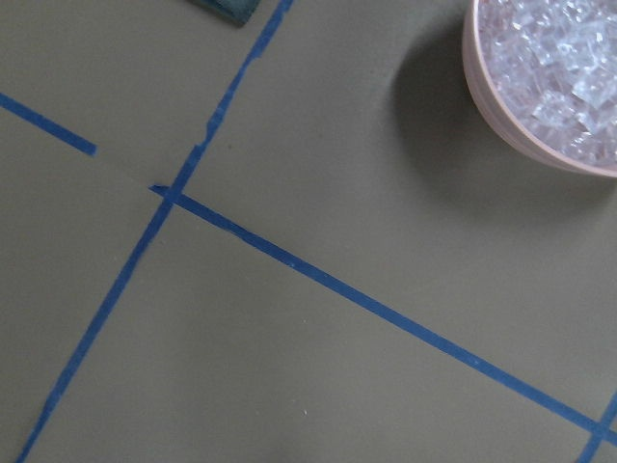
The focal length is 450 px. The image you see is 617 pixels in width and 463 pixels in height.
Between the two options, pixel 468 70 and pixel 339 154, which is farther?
pixel 339 154

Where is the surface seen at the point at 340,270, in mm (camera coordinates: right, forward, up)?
(25, 362, -33)

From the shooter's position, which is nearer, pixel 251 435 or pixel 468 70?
pixel 468 70

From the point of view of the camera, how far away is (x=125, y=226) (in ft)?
1.18

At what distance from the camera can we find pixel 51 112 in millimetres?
359

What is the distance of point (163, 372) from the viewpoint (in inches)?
14.09

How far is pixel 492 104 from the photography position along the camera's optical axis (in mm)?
311

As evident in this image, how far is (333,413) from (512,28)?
1.097 feet

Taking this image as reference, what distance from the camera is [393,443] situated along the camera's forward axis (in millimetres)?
361

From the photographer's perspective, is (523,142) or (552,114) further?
(552,114)

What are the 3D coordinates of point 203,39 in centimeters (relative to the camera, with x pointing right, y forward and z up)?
(-8.6, 36.3, 15.5)

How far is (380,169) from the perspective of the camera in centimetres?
36.4

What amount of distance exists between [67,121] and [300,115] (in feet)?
0.62

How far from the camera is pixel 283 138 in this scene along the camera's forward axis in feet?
1.19

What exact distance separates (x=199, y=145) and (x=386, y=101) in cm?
15.6

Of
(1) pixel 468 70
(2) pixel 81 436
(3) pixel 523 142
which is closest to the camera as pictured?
(3) pixel 523 142

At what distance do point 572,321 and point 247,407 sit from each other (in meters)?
0.27

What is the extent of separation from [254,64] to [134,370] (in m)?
0.27

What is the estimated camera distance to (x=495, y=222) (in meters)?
0.36

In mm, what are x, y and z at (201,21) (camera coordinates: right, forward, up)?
(-88, 363, 170)

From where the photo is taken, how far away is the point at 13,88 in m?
0.36

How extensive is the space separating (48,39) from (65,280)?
19.6 centimetres

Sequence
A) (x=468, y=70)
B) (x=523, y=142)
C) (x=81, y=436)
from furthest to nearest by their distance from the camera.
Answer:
(x=81, y=436) → (x=468, y=70) → (x=523, y=142)
